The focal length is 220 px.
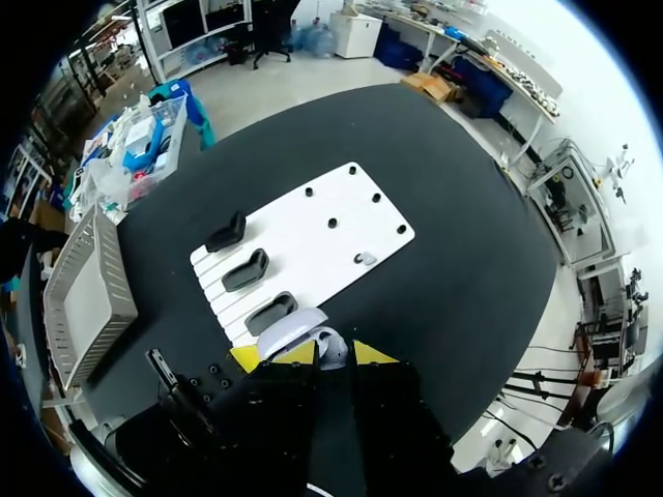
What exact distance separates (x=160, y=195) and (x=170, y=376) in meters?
0.35

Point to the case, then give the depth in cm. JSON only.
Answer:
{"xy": [303, 333], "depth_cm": 11.1}

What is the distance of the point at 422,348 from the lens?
278 millimetres

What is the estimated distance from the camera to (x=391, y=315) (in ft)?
0.94

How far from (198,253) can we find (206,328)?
108 millimetres

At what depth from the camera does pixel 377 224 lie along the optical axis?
0.31 meters

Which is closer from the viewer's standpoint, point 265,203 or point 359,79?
point 265,203

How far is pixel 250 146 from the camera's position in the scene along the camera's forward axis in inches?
13.36

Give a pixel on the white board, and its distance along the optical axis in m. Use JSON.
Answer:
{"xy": [312, 222], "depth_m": 0.301}

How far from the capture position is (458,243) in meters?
0.33

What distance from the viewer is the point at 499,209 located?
1.205ft

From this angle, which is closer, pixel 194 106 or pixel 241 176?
pixel 241 176

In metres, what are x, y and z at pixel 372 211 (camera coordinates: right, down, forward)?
(0.054, -0.072, 0.316)

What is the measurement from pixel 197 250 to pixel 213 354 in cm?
15.0

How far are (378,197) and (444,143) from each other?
25.9 centimetres

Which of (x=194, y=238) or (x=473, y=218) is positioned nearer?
(x=194, y=238)

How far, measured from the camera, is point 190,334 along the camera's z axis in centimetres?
24.7

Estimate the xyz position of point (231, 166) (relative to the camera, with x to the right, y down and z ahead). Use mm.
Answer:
(-182, -164, 324)

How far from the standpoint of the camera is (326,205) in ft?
1.02
